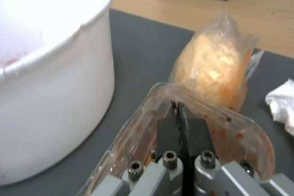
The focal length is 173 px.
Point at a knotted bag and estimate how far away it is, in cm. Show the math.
Location: (214, 63)
Edge pixels: (188, 42), (246, 75)
Apparent size = sqrt((246 - 188)^2 + (75 - 42)^2) = 67 px
Real size ≈ 6.6 cm
Depth = focal length * real size / apparent size = 173 * 6.6 / 67 = 17.0 cm
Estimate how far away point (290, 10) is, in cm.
34.3
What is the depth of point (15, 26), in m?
0.25
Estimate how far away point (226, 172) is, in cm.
7.9
